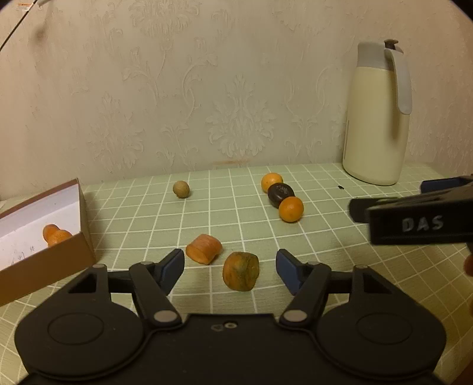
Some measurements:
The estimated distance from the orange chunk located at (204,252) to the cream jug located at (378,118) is 344 millimeters.
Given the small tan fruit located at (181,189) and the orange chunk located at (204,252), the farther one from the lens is the small tan fruit.
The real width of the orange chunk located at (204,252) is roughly 32 millimeters.
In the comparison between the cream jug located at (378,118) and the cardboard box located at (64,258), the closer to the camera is the cardboard box.
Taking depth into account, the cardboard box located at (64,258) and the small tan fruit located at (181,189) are 200 millimeters apart.
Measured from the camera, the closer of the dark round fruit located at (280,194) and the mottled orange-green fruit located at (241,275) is the mottled orange-green fruit.
